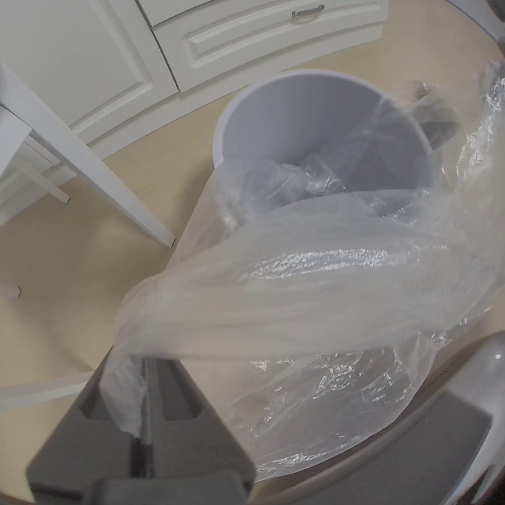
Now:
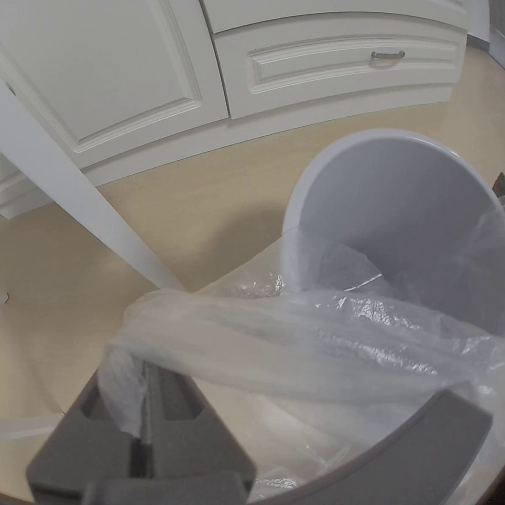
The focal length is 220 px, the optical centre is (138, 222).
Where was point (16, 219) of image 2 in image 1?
[10, 222]
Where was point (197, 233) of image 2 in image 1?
[171, 191]
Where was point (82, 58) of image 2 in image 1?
[48, 65]
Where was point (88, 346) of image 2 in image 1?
[101, 305]
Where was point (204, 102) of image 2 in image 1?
[155, 83]
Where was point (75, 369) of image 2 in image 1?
[94, 329]
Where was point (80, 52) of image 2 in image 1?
[46, 60]
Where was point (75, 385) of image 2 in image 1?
[97, 342]
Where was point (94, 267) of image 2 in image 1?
[91, 240]
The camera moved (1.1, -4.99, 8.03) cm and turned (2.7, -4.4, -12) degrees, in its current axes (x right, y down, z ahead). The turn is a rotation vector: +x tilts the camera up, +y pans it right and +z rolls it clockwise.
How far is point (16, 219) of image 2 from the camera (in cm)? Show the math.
Same point in image 1: (10, 222)
Lens distortion: too large to triangulate
Depth by eye: about 73.1 cm
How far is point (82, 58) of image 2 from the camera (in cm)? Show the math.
Same point in image 1: (48, 65)
Lens distortion: too large to triangulate
Depth by eye: about 32.3 cm
